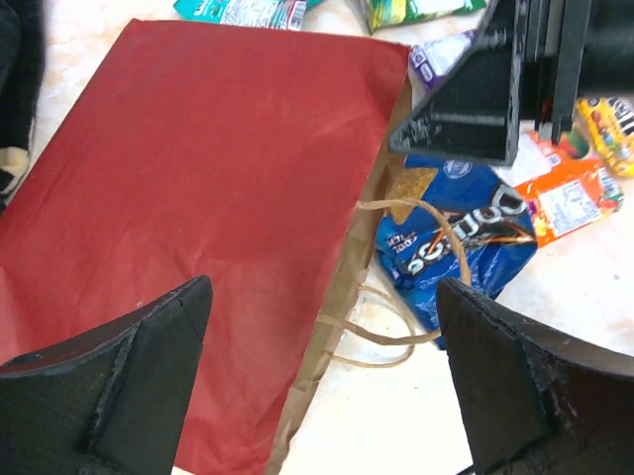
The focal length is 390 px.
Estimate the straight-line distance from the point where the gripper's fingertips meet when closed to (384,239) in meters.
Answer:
0.218

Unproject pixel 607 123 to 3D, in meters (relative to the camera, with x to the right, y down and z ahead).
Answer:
(0.342, -0.138, 0.458)

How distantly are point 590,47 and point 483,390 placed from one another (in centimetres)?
18.7

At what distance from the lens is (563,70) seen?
19.3 cm

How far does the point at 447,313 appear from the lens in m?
0.137

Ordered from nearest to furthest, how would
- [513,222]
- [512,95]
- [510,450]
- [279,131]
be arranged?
1. [510,450]
2. [512,95]
3. [279,131]
4. [513,222]

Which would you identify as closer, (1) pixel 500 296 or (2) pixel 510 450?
(2) pixel 510 450

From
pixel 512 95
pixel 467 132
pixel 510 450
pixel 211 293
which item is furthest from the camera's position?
pixel 467 132

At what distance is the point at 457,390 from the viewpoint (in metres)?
0.128

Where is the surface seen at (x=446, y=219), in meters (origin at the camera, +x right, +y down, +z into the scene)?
(0.116, -0.018, 0.360)

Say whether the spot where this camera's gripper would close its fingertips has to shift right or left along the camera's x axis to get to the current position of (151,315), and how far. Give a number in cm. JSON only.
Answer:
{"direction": "left", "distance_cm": 4.7}

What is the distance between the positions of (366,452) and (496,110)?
324 mm

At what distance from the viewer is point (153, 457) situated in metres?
0.100

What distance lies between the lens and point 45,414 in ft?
0.203

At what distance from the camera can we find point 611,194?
432mm

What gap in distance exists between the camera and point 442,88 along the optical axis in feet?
0.705

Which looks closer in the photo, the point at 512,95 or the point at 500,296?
the point at 512,95

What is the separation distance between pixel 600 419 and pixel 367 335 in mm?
338

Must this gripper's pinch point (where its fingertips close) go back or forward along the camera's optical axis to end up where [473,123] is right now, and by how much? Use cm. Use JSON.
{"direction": "forward", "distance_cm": 6.1}

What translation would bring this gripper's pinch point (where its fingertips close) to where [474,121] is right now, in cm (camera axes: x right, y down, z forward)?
(8.2, -8.3, 6.0)

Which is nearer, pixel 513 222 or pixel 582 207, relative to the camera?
pixel 513 222

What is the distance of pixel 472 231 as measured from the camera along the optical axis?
0.357 metres

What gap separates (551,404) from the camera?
74 millimetres

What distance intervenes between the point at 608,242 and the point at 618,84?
1.026 ft

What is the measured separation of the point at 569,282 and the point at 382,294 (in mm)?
211

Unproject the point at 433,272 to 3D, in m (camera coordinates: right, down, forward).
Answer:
(0.107, 0.033, 0.371)

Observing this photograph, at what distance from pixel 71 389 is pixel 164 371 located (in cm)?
4.0
